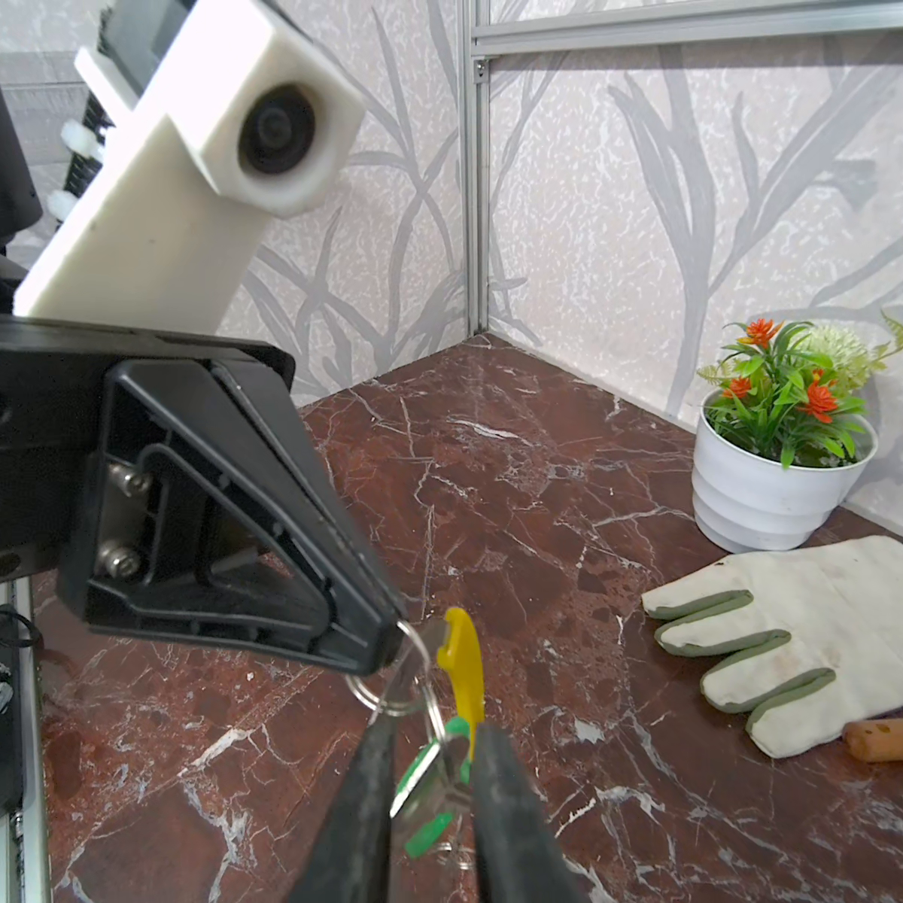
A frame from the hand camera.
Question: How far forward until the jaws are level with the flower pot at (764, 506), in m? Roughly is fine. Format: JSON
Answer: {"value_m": 0.30}

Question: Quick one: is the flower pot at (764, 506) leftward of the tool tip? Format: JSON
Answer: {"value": false}

